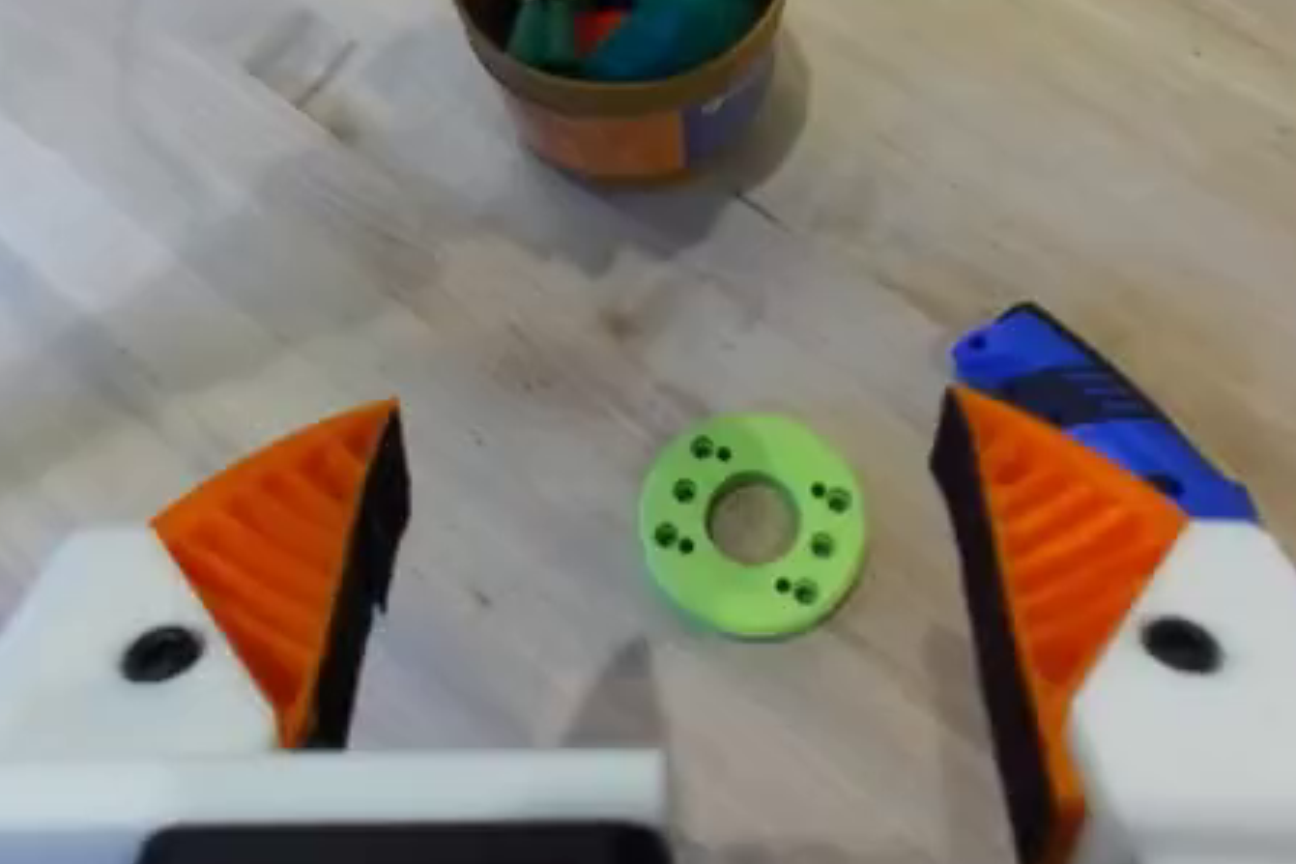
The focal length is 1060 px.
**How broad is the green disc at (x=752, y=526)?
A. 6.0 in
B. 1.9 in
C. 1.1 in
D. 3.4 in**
D

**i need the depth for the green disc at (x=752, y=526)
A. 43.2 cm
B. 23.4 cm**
A

